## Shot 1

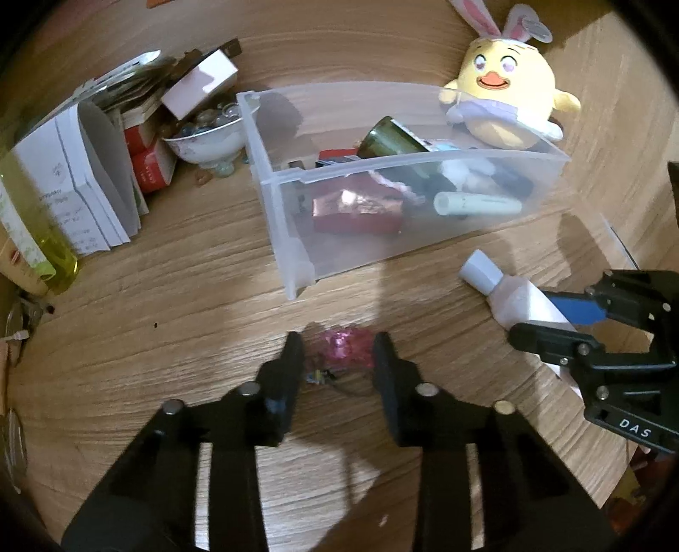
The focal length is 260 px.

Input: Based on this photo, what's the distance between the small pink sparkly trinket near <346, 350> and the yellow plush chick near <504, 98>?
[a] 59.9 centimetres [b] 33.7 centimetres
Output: b
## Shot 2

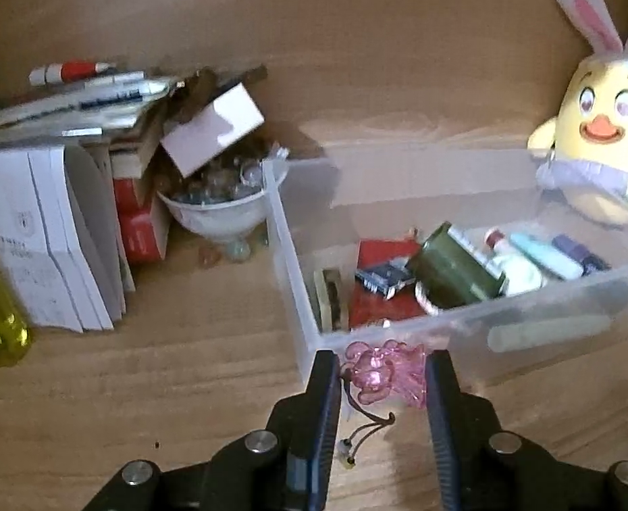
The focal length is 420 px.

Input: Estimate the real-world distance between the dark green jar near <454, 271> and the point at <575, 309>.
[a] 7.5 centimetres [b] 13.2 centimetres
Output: a
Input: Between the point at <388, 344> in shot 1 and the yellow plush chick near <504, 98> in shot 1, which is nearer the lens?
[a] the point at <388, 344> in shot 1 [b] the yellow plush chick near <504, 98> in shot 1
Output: a
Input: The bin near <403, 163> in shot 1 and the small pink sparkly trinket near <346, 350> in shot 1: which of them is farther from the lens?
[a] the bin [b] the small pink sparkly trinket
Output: b
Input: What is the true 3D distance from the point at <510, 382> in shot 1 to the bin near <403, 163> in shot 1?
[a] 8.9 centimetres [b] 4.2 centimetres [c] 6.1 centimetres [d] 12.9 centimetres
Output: d
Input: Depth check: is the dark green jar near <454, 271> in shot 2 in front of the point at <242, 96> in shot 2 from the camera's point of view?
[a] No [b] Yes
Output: b
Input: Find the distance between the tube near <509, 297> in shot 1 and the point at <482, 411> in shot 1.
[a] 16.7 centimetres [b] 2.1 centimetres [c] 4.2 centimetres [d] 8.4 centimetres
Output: d
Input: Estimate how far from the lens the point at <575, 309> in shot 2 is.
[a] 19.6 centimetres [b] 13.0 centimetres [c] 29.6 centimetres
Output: a
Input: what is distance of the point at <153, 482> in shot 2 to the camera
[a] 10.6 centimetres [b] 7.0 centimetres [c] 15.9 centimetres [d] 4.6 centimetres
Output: b
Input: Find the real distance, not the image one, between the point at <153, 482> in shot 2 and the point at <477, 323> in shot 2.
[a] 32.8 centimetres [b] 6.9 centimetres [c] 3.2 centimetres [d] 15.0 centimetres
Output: d
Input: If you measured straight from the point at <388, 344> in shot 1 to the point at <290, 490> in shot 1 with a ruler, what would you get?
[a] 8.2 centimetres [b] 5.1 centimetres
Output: a
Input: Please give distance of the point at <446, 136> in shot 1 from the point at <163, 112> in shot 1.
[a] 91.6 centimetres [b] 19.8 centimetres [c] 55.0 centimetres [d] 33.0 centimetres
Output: d
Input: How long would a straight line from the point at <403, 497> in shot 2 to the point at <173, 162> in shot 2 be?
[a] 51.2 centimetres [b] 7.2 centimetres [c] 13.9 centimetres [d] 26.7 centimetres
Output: d
